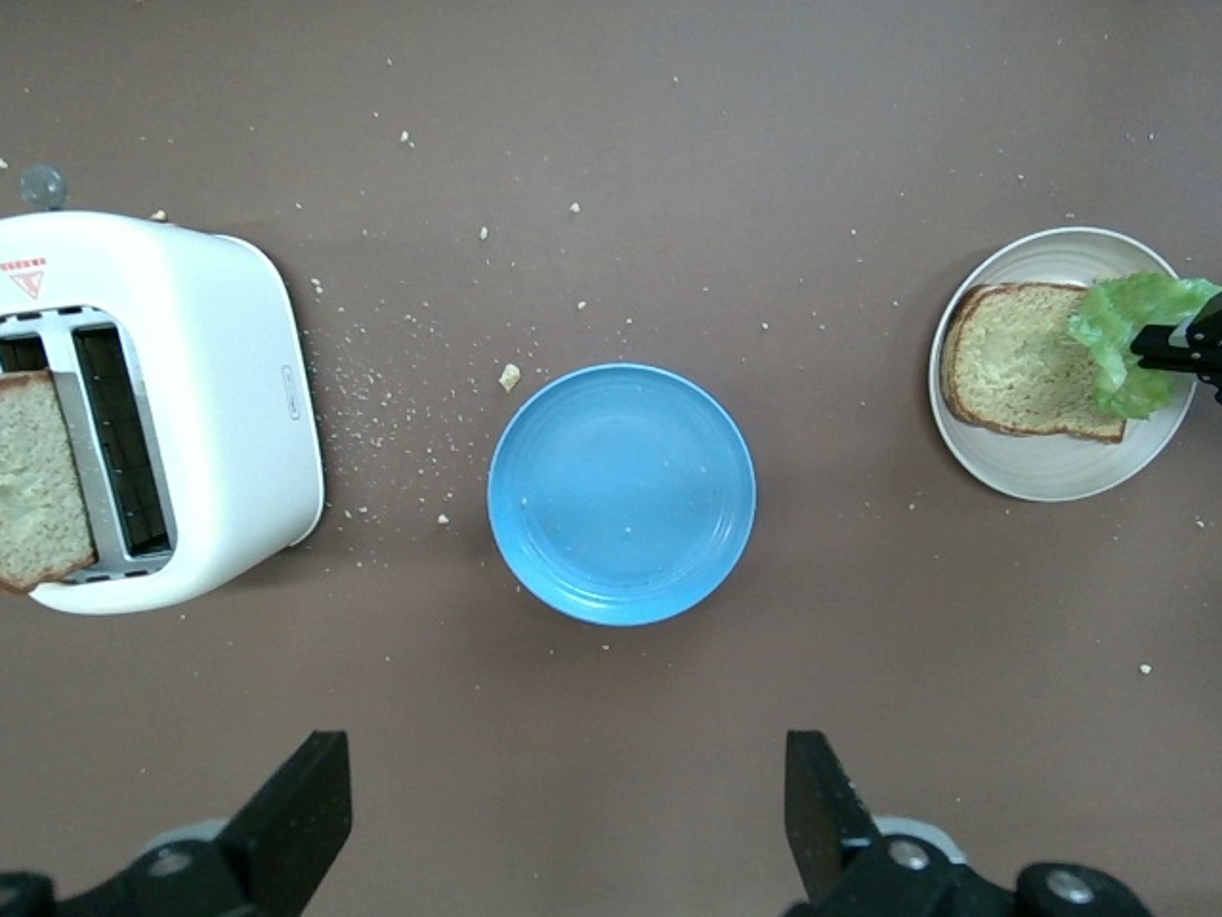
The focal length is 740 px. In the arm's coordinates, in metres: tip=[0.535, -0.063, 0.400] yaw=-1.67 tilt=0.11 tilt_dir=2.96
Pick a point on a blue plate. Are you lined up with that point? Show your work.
Blue plate: at (621, 482)
Spot straight below the gripper: (608, 443)
Error right in the image ≈ 0.009 m
Error up in the image ≈ -0.030 m
Image right, in the arm's axes = (cos(yaw), sin(yaw)) = (cos(-1.67), sin(-1.67)) = (-0.099, -0.995)
Image up, in the arm's axes = (-sin(yaw), cos(yaw)) = (0.995, -0.099)
Move = error right · image right + error up · image up = 0.009 · (-0.099, -0.995) + (-0.030) · (0.995, -0.099) = (-0.031, -0.006) m
New position = tip + move = (0.535, -0.063) + (-0.031, -0.006) = (0.504, -0.069) m
Length of the move = √((-0.031)² + (-0.006)²) = 0.032 m
Lined up (within 0.02 m)? 0.032 ≥ 0.02, so no
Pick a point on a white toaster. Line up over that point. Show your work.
White toaster: at (163, 329)
Spot straight below the gripper: (608, 443)
Error right in the image ≈ -0.233 m
Error up in the image ≈ 0.091 m
Image right, in the arm's axes = (cos(yaw), sin(yaw)) = (cos(-1.67), sin(-1.67)) = (-0.099, -0.995)
Image up, in the arm's axes = (-sin(yaw), cos(yaw)) = (0.995, -0.099)
Move = error right · image right + error up · image up = -0.233 · (-0.099, -0.995) + 0.091 · (0.995, -0.099) = (0.114, 0.223) m
New position = tip + move = (0.535, -0.063) + (0.114, 0.223) = (0.649, 0.160) m
Length of the move = √(0.114² + 0.223²) = 0.250 m
Already lined up (within 0.02 m)? 0.250 ≥ 0.02, so no
